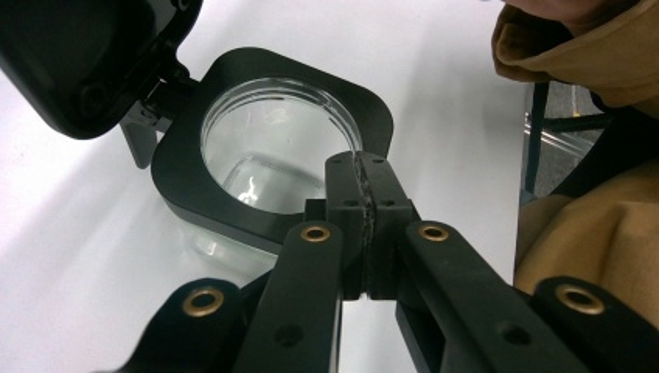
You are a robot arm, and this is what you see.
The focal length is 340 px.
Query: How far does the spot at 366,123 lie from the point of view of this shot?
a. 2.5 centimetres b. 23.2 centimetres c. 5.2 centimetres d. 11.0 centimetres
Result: d
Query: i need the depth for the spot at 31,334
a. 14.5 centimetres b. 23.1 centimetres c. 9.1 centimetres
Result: a
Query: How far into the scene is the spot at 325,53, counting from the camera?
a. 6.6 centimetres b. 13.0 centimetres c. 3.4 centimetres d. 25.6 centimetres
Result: d
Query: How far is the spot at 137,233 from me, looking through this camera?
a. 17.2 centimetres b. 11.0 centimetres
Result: a
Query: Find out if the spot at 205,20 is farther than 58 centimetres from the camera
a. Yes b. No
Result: b
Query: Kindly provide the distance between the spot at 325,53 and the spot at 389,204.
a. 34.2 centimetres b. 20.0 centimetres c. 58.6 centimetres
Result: b
